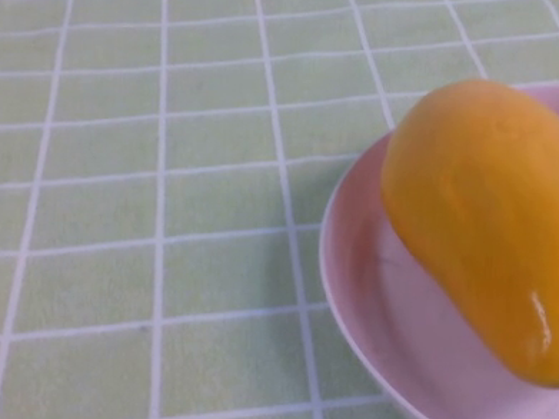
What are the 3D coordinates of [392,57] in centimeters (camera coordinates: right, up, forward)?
(5.3, 7.1, 40.1)

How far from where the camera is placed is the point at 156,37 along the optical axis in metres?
0.426

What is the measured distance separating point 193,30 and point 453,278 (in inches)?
9.04

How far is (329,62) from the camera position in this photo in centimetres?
40.0

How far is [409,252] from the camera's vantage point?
27.7 cm

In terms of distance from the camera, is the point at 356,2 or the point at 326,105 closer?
the point at 326,105

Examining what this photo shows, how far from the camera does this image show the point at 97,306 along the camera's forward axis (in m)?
0.293

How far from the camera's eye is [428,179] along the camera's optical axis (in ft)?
0.847

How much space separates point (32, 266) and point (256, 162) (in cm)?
9.5

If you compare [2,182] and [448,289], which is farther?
[2,182]

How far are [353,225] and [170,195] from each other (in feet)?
0.252

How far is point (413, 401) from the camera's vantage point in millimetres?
247

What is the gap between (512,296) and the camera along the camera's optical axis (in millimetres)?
228

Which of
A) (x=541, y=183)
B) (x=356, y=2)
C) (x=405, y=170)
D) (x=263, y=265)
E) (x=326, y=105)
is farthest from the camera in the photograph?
(x=356, y=2)

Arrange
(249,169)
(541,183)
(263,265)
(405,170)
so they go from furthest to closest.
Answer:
(249,169) → (263,265) → (405,170) → (541,183)

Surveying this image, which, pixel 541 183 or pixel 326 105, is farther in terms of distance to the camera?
pixel 326 105

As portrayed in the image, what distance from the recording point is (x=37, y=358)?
277 mm

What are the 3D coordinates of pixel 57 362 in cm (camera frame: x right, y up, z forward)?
(-7.0, -4.8, 27.6)

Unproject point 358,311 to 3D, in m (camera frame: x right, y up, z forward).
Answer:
(0.025, -0.032, 0.273)

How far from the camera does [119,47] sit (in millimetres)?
420

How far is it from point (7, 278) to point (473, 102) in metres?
0.169

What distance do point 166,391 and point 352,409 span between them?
0.057 meters

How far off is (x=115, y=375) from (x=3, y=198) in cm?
10.4
